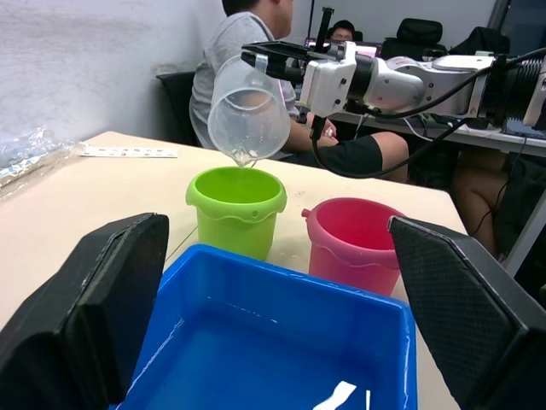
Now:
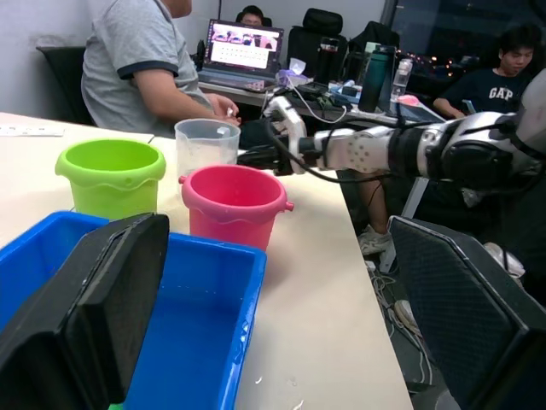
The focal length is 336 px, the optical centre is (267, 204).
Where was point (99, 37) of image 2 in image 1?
[209, 63]
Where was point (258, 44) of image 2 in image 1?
hidden
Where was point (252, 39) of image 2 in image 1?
hidden
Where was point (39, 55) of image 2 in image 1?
[158, 82]
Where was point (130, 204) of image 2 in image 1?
[253, 236]
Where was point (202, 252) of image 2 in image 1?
[339, 301]
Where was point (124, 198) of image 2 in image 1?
[247, 230]
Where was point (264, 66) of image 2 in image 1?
hidden
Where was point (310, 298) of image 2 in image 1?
hidden
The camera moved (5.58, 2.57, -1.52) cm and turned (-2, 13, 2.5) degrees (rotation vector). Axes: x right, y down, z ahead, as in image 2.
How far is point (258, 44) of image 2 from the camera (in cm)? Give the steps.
Same point in image 1: hidden, so can't triangulate
Depth ≈ 149.5 cm
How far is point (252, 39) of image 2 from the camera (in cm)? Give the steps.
Same point in image 1: hidden, so can't triangulate
Depth ≈ 149.0 cm
